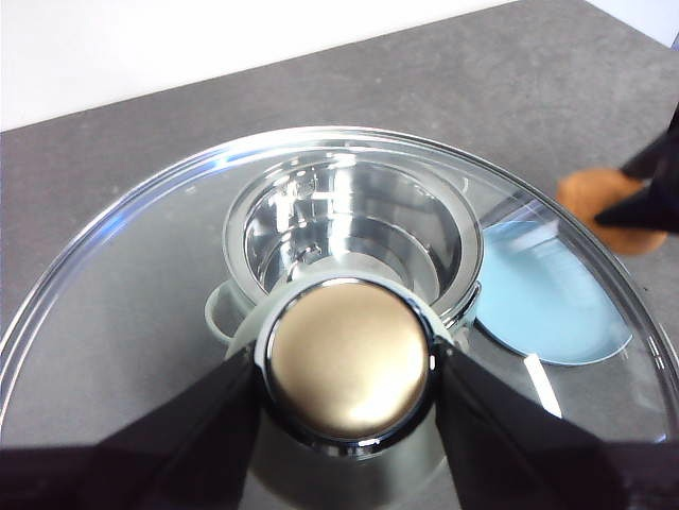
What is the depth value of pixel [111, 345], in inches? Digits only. 20.2
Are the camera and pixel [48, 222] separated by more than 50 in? No.
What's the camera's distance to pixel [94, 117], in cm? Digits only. 76.5
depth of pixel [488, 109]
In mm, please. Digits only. 787
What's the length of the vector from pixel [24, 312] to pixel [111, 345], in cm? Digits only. 39.3
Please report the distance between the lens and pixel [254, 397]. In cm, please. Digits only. 11.3
